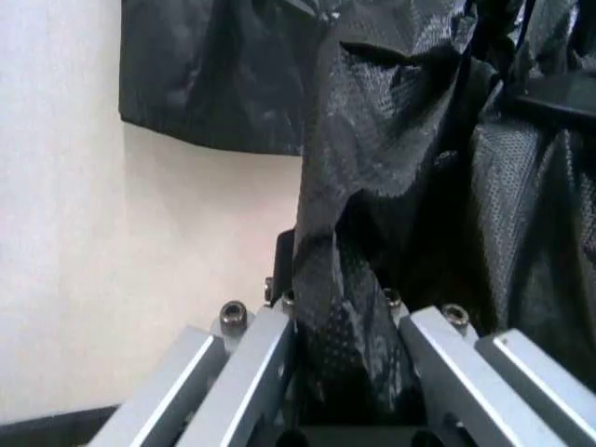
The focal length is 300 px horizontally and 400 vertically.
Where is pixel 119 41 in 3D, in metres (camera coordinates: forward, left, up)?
(0.287, 0.170, 0.134)

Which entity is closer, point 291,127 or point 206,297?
point 291,127

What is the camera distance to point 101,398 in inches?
17.83

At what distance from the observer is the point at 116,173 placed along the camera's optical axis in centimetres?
34.4

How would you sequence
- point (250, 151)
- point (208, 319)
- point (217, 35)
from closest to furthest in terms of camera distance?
point (217, 35)
point (250, 151)
point (208, 319)

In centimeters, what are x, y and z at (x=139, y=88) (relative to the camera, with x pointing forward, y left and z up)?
(28.5, 15.1, 10.0)

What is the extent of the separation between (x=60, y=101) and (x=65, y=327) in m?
0.22

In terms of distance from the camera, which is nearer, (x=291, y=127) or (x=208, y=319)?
(x=291, y=127)

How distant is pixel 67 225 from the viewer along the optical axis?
34.1 centimetres

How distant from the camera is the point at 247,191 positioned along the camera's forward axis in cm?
41.8

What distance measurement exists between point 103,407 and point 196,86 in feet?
1.35

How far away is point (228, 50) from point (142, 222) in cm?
20.4

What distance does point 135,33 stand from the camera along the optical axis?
0.28 m

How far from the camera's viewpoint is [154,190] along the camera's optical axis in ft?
1.21

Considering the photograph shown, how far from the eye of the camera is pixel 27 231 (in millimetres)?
329

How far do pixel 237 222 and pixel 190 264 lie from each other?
0.08m

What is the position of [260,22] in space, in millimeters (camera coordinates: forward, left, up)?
(278, 34, 142)

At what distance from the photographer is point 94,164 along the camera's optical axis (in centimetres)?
33.0

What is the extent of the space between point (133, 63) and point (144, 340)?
0.30m

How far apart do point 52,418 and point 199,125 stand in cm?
40.9

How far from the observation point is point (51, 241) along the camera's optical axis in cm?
34.1

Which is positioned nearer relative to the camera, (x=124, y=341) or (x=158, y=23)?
(x=158, y=23)

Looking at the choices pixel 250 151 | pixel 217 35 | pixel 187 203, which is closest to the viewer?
pixel 217 35
